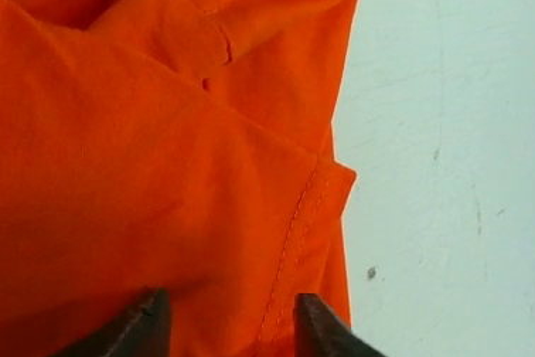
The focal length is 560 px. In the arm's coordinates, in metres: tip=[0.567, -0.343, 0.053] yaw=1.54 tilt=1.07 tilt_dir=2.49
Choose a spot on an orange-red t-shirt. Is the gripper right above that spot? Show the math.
Orange-red t-shirt: pixel (57, 129)
Spot straight below the gripper: (205, 299)
Offset right in the image ≈ -0.044 m
Offset up in the image ≈ 0.044 m
Image right, in the arm's axes = (cos(yaw), sin(yaw)) = (cos(1.54), sin(1.54)) = (0.031, 1.000)
Image up, in the arm's axes = (-sin(yaw), cos(yaw)) = (-1.000, 0.031)
Move = offset right × image right + offset up × image up = -0.044 × (0.031, 1.000) + 0.044 × (-1.000, 0.031) = (-0.045, -0.043) m
New position = tip + move = (0.567, -0.343) + (-0.045, -0.043) = (0.522, -0.386) m
Distance to move = √((-0.045)² + (-0.043)²) = 0.062 m
Lined up (within 0.02 m)? 0.062 ≥ 0.02, so no
